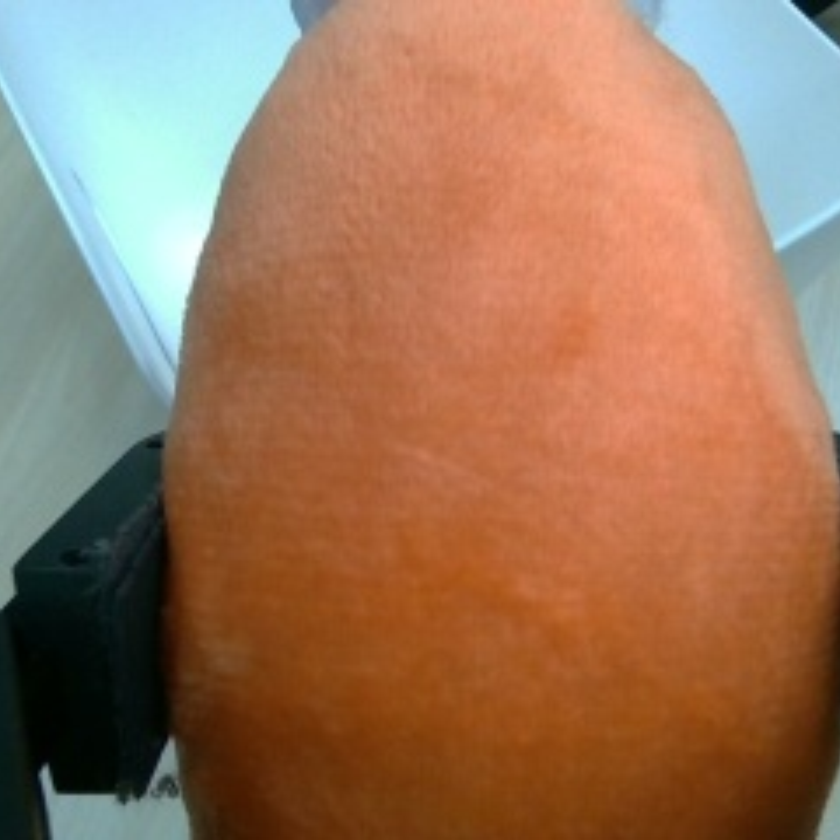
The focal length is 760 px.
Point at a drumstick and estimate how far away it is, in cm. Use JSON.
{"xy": [502, 456], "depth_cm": 6.3}
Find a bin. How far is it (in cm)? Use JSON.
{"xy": [110, 120], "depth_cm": 25.2}
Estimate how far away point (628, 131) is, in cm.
7.0
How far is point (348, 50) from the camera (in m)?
0.07
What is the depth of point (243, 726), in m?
0.07
